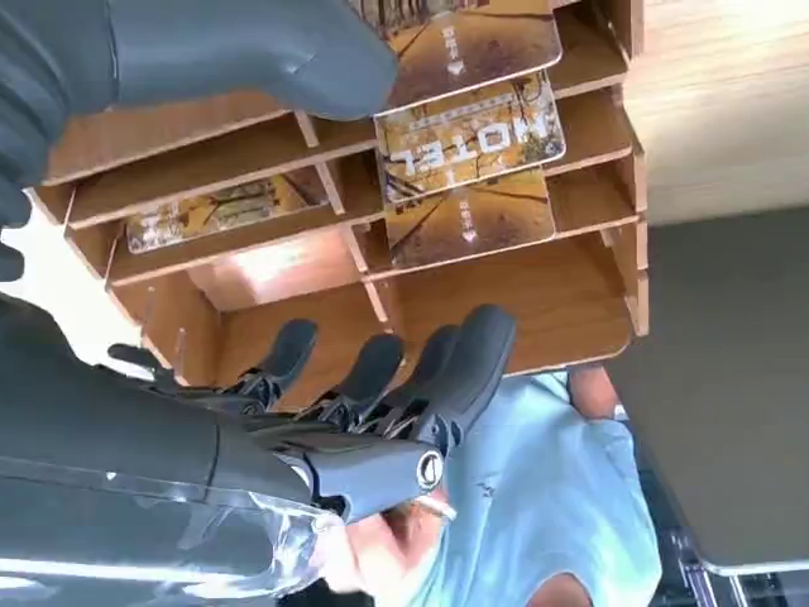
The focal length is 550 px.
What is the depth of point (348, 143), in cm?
17.6
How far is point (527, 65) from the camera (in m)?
0.149
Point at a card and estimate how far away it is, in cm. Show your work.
Pixel: (484, 133)
Opposite edges: (380, 162), (556, 113)
Size in pixels = √((556 - 380)² + (162 - 113)²) = 183 px
True size ≈ 5.6 cm
Distance = focal length × true size / size in pixels = 550 × 5.6 / 183 = 16.8 cm
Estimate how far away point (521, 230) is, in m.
0.183
